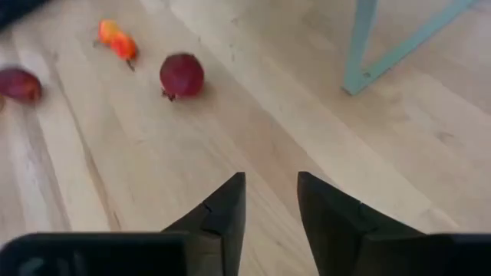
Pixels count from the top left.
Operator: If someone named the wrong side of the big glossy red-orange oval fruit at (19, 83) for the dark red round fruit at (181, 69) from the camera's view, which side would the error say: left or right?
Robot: Left
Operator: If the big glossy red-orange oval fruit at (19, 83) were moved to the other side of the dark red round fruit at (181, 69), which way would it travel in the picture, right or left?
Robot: Right
